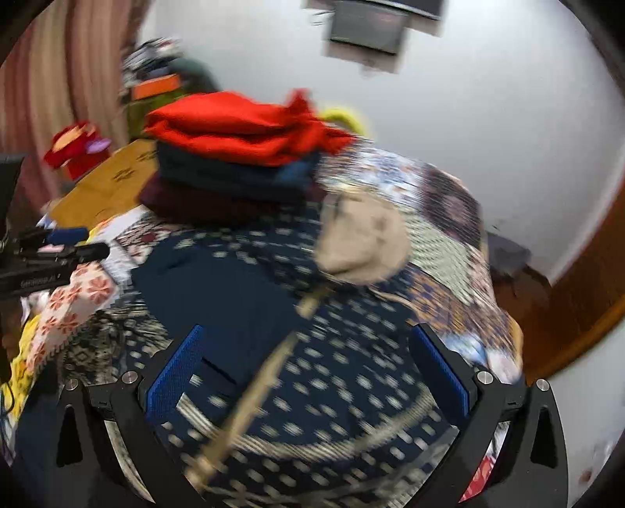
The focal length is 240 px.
The distance from the camera to point (392, 165) is 62.6 cm.
By my estimate, point (204, 292) is 29.6 cm from the camera.
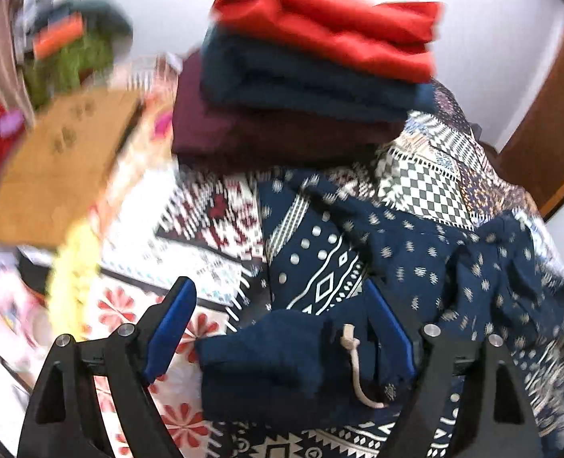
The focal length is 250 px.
The distance from the camera to point (190, 159) is 21.0 cm.
By my estimate, point (138, 198) is 21.4 cm from the camera.
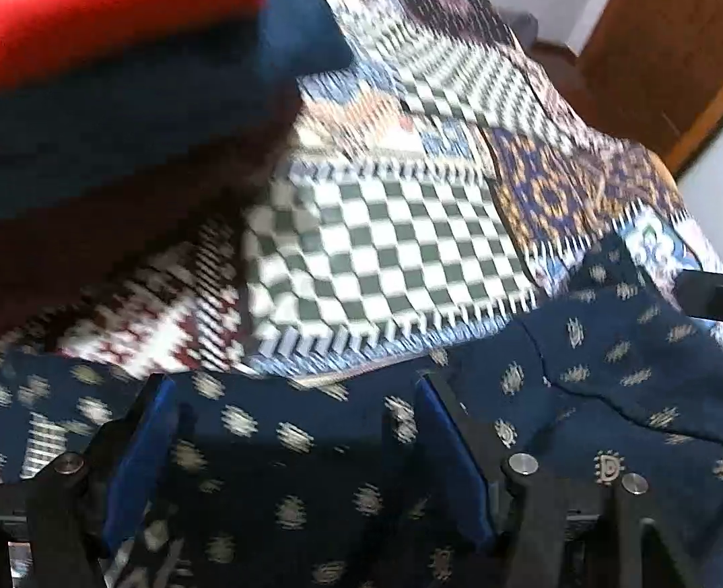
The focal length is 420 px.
The distance from the camera to point (224, 58) is 10.0 cm.
By my estimate, point (301, 560) is 12.4 cm from the camera.
